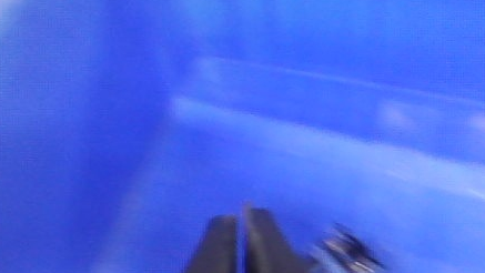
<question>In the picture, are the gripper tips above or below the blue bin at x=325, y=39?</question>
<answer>Below.</answer>
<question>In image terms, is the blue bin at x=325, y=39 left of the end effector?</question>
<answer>No.</answer>
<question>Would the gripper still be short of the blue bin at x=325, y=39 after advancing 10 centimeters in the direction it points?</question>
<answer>Yes.</answer>
